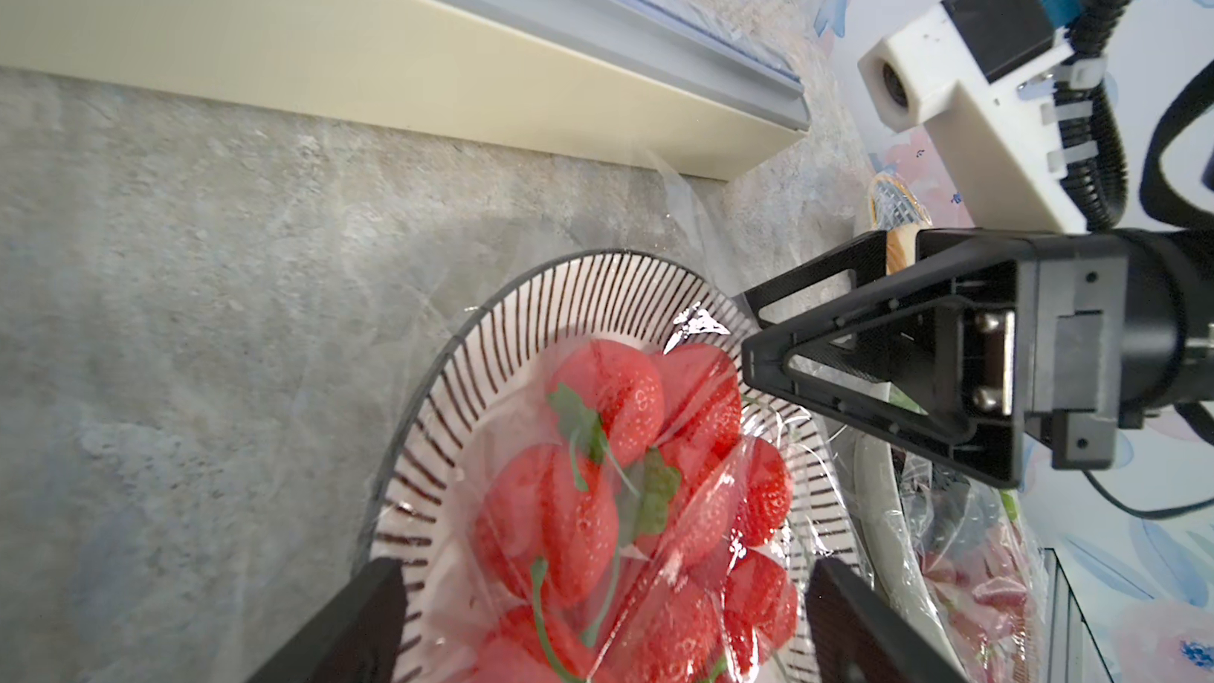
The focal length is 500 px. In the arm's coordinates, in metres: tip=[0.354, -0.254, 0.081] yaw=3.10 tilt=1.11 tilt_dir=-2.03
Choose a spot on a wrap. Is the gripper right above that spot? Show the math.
Wrap: pixel (678, 519)
Spot straight below the gripper: (507, 576)
Offset right in the picture ~ 0.049 m
Offset up in the picture ~ 0.014 m
Picture right, in the arm's axes = (cos(yaw), sin(yaw)) = (cos(3.10), sin(3.10)) = (-0.999, 0.042)
Picture up, in the arm's axes = (-sin(yaw), cos(yaw)) = (-0.042, -0.999)
Move = offset right * picture right + offset up * picture up = 0.049 * (-0.999, 0.042) + 0.014 * (-0.042, -0.999) = (-0.050, -0.012) m
New position = tip + move = (0.354, -0.254) + (-0.050, -0.012) = (0.304, -0.266) m
Distance to move = sqrt((-0.050)**2 + (-0.012)**2) = 0.051 m
Lined up (within 0.02 m)? 0.051 >= 0.02, so no
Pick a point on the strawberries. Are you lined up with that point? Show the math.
Strawberries: pixel (586, 496)
Spot straight below the gripper: (507, 576)
Offset right in the picture ~ 0.017 m
Offset up in the picture ~ 0.018 m
Picture right, in the arm's axes = (cos(yaw), sin(yaw)) = (cos(3.10), sin(3.10)) = (-0.999, 0.042)
Picture up, in the arm's axes = (-sin(yaw), cos(yaw)) = (-0.042, -0.999)
Move = offset right * picture right + offset up * picture up = 0.017 * (-0.999, 0.042) + 0.018 * (-0.042, -0.999) = (-0.018, -0.017) m
New position = tip + move = (0.354, -0.254) + (-0.018, -0.017) = (0.336, -0.271) m
Distance to move = sqrt((-0.018)**2 + (-0.017)**2) = 0.025 m
Lined up (within 0.02 m)? 0.025 >= 0.02, so no
